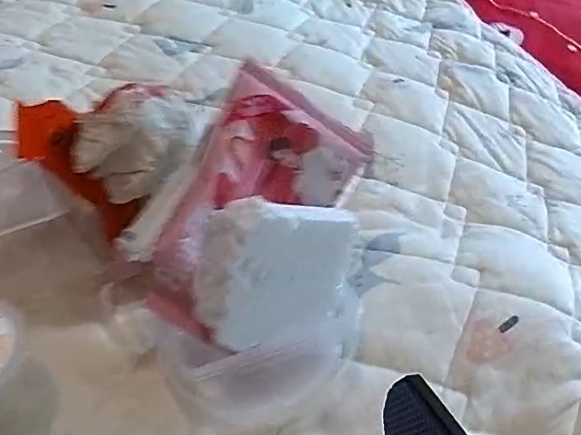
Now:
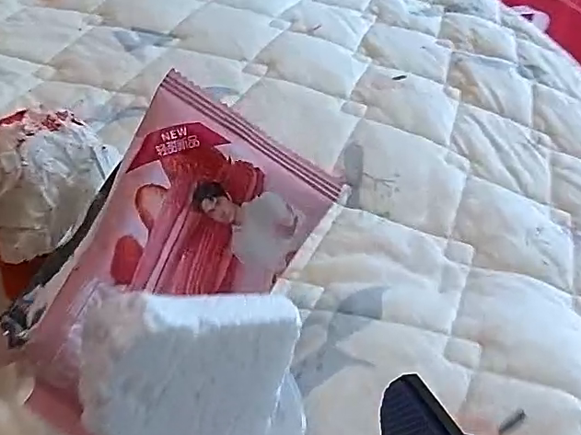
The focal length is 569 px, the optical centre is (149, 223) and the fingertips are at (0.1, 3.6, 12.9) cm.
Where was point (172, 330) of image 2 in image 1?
[281, 220]
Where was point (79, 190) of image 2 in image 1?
[180, 143]
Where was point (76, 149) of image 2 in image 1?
[177, 112]
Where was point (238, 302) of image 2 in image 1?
[315, 210]
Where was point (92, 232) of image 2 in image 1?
[196, 171]
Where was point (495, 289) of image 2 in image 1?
[486, 235]
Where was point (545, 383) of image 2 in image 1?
[531, 297]
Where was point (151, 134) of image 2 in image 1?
[236, 101]
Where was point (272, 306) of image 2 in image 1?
[338, 214]
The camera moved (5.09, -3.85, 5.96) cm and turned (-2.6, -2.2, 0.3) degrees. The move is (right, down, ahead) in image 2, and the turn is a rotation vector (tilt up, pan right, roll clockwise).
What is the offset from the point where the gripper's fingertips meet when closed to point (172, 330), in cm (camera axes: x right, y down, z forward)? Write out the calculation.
Match in image 1: (281, 220)
Lens distortion: small
Corrected for the turn = (281, 220) rotated by (2.6, 2.2, -0.3) degrees = (304, 193)
Disparity in y = 193 - 330 = -137 px
Pixels from centre = 193 - 223 = -30 px
Depth = (focal length × move down - pixels from centre × move ahead) / disparity = (569 × (-3.85) - (-30) × 5.96) / (-137) = (-2190.65 - (-178.8)) / (-137) = -2011.85 / (-137) = 14.7 cm
Right of the camera = (x - centre x) × depth / focal length = (172 - 149) × 14.7 / 569 = 0.6 cm
Down from the camera = (y - centre y) × depth / focal length = (330 - 223) × 14.7 / 569 = 2.8 cm
From the fingertips = (right, down, depth) - fingertips = (0.6, 2.8, 14.7) - (0.1, 3.6, 12.9) = (0.5, -0.8, 1.8) cm
Would the fingertips close on that exact spot? no
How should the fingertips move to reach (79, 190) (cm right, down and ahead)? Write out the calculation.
Match in image 1: (180, 143)
Lens distortion: small
Corrected for the turn = (180, 143) rotated by (2.6, 2.2, -0.3) degrees = (202, 116)
Disparity in x = 202 - 79 = 123 px
Pixels from centre = 202 - 149 = 53 px
Depth = (focal length × move right - pixels from centre × move ahead) / disparity = (569 × 5.09 - 53 × 5.96) / 123 = (2896.21 - 315.88) / 123 = 2580.33 / 123 = 21.0 cm
Right of the camera = (x - centre x) × depth / focal length = (79 - 149) × 21.0 / 569 = -2.6 cm
Down from the camera = (y - centre y) × depth / focal length = (190 - 223) × 21.0 / 569 = -1.2 cm
From the fingertips = (right, down, depth) - fingertips = (-2.6, -1.2, 21.0) - (0.1, 3.6, 12.9) = (-2.7, -4.8, 8.1) cm
Would the fingertips close on that exact spot? no
